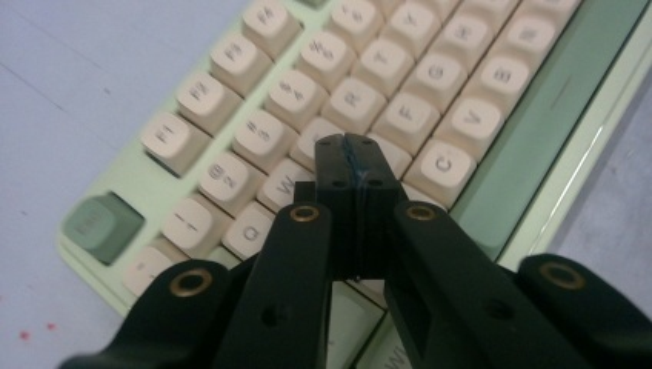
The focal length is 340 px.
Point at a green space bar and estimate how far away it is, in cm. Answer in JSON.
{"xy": [492, 203], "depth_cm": 10.0}
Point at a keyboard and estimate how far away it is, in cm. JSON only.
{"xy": [485, 85], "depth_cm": 11.0}
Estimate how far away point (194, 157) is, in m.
0.119
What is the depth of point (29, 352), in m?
0.137
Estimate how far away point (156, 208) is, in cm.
11.7
